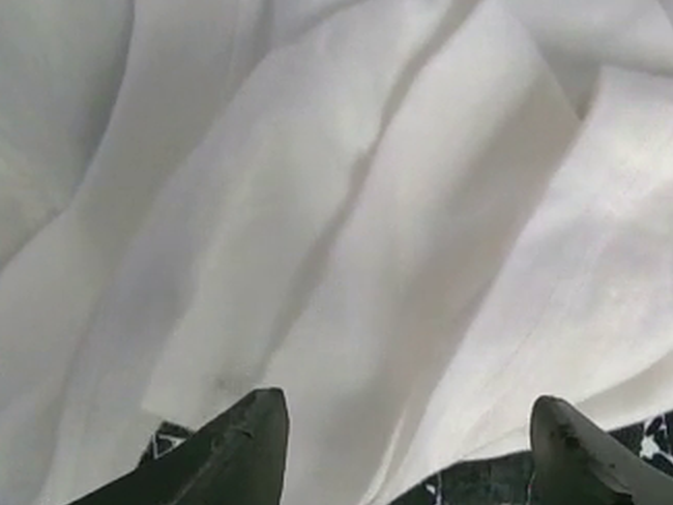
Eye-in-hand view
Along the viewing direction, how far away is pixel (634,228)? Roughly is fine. Maybe 19 centimetres.
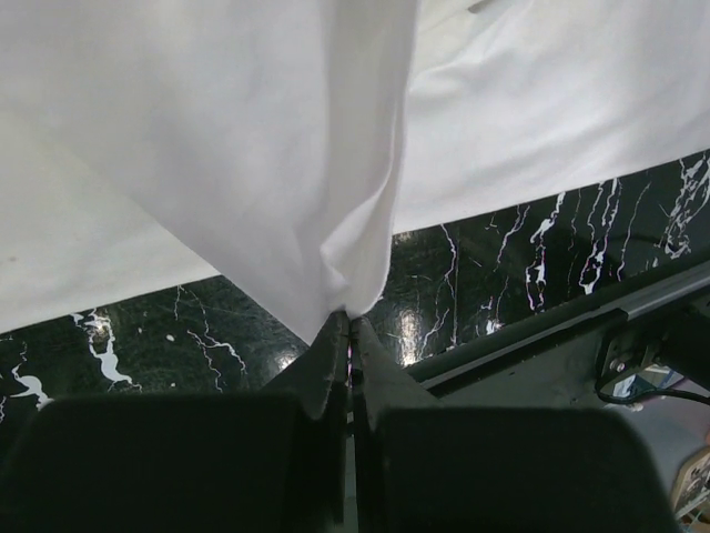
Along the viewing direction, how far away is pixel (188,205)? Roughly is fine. Maybe 20 centimetres.
